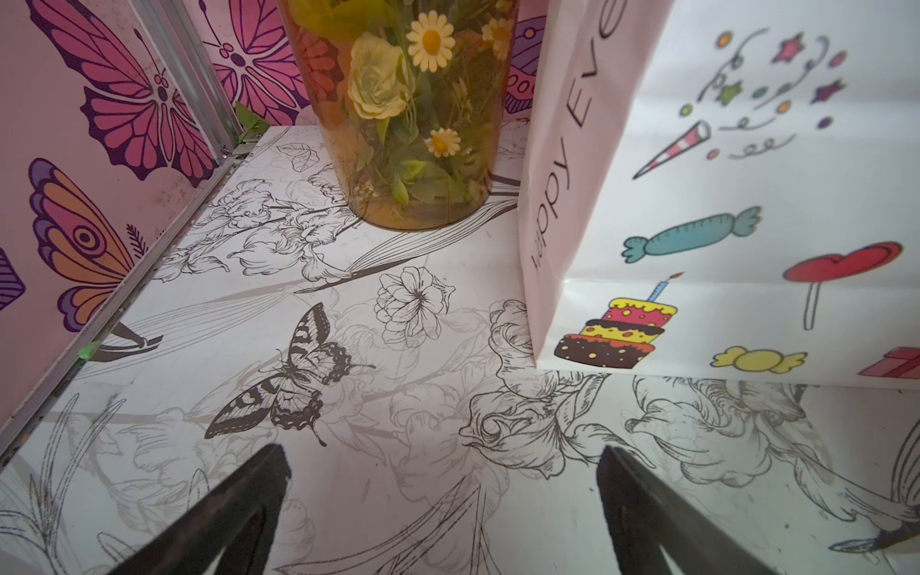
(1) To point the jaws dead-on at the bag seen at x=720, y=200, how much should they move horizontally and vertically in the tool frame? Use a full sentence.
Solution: To line the gripper up with the bag seen at x=720, y=200, it should move 85 mm to the right and 64 mm up.
